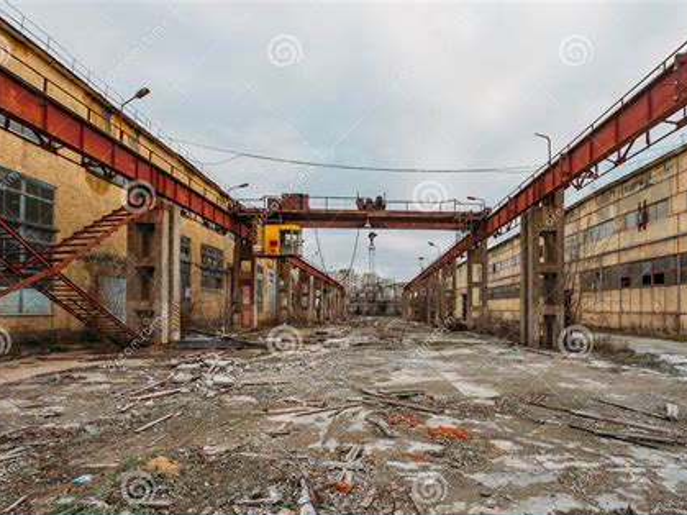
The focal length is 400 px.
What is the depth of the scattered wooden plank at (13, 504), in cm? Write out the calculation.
Edges: (2, 514), (28, 495)
True size: about 25.2 cm
Size in the image = sqrt((28 - 2)^2 + (514 - 495)^2) = 32 px
Distance from the camera = focal length * true size / size in the image = 400 * 25.2 / 32 = 315.0 cm
